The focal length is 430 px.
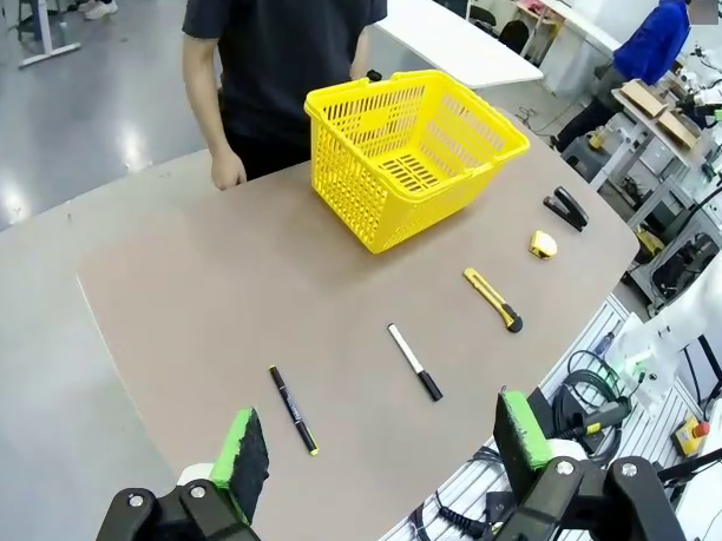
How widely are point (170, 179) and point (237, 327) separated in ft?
4.98

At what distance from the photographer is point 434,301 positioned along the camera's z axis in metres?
0.71

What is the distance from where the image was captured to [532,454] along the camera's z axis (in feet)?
0.33

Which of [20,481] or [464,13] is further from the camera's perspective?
[464,13]

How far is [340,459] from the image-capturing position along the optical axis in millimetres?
523

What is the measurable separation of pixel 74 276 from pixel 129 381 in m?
1.24

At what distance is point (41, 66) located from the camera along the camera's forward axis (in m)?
2.10

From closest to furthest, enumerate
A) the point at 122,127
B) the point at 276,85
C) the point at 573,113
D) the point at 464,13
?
the point at 276,85
the point at 122,127
the point at 464,13
the point at 573,113

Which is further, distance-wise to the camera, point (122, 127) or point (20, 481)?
point (122, 127)

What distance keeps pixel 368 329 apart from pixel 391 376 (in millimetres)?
81

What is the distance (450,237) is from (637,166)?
3044mm

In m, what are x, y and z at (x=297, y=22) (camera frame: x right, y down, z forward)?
(-0.120, -0.478, 0.723)

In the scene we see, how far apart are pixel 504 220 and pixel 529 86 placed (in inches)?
135.64

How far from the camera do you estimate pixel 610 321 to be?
100.8 centimetres

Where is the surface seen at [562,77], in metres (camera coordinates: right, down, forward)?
(1.883, -1.809, 3.409)

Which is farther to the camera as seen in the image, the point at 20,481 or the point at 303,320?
the point at 20,481

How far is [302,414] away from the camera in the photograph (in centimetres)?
54.5

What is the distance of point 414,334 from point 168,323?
0.37 metres

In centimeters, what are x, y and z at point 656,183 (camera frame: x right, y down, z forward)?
(239.1, -71.1, 283.0)

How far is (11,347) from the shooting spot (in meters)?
1.18

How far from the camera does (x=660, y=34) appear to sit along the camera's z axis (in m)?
1.77

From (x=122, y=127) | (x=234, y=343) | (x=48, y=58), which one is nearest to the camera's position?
(x=234, y=343)

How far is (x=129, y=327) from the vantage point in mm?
542
